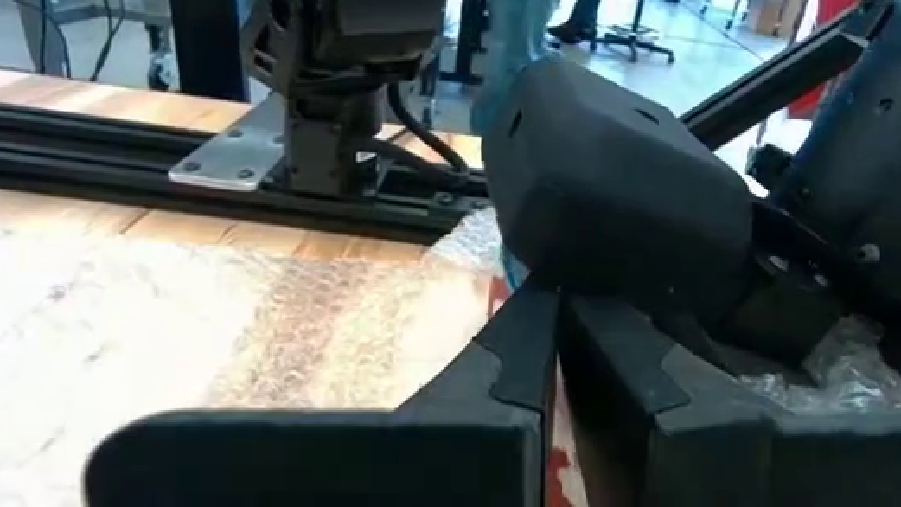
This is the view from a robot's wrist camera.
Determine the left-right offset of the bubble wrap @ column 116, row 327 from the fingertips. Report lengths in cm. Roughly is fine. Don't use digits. Eighteen centimetres left
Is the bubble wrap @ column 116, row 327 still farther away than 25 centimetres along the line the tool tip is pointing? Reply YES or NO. NO
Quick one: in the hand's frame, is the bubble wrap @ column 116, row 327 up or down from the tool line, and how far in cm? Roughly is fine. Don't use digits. Eight centimetres down
